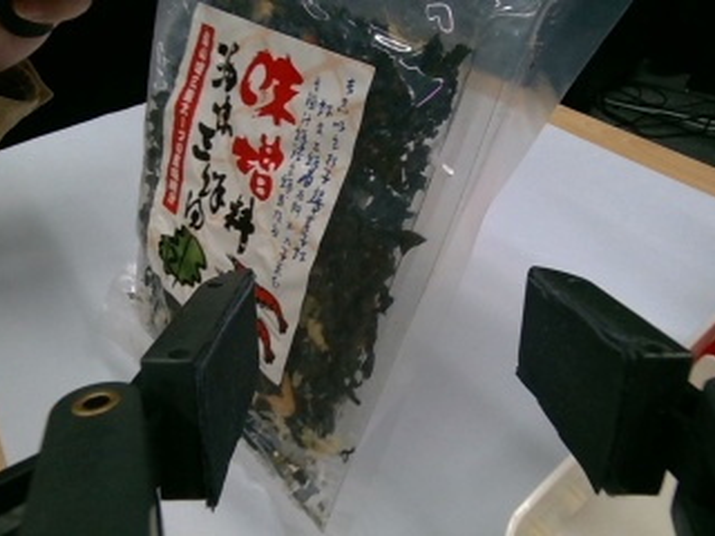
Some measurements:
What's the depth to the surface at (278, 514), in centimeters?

23.7 centimeters

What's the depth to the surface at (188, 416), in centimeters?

6.8 centimeters

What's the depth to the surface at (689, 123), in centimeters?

170.1 centimeters

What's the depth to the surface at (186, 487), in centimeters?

7.0 centimeters

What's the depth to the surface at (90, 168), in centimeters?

45.3 centimeters

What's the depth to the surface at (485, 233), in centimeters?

37.4 centimeters

